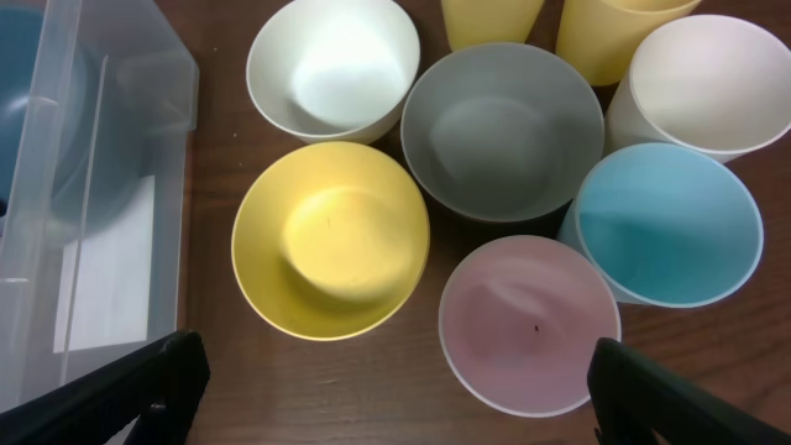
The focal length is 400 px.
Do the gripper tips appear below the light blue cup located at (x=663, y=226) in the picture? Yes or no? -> yes
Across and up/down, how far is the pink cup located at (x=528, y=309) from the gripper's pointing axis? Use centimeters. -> 8.4 centimeters to the right / 8.2 centimeters down
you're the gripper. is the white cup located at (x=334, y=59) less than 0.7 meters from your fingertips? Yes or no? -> yes
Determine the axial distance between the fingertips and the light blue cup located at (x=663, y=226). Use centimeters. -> 13.8 centimeters
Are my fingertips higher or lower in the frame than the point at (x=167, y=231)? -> lower
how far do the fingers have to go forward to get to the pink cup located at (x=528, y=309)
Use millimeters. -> 132 millimeters
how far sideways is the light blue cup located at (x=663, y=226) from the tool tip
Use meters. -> 0.157 meters to the right
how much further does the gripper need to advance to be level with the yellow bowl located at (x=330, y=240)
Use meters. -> 0.175 meters
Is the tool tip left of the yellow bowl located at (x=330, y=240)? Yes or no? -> no
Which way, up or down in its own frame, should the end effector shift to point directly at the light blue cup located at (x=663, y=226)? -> down
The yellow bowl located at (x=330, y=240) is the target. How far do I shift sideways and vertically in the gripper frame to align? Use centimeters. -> 4.4 centimeters to the left / 5.7 centimeters down
